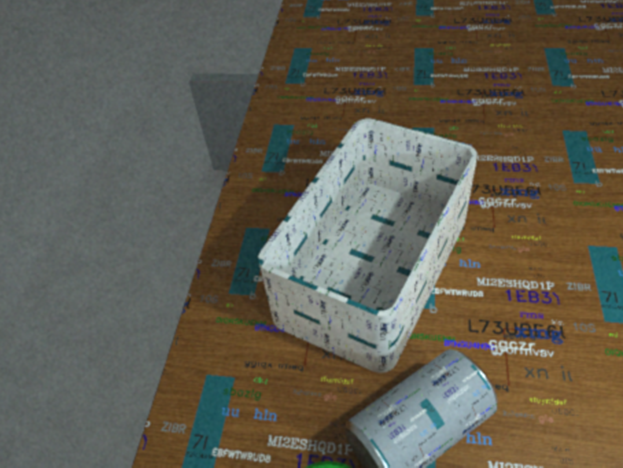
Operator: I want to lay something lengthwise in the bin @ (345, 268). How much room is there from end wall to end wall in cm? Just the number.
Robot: 23
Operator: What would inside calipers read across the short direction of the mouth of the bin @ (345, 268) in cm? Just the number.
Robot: 13
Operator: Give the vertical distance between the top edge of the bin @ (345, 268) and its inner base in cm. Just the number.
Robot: 10
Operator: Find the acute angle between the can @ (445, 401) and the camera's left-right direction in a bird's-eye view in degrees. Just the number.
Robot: 35
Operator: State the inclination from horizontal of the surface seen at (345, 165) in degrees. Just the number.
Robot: 90
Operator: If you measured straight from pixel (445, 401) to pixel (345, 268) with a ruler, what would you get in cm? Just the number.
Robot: 21
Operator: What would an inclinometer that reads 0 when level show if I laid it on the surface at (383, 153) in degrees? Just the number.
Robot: 90
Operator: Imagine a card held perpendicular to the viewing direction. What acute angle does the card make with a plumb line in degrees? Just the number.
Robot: 50
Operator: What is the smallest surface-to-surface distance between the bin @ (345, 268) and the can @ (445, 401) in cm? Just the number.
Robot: 3
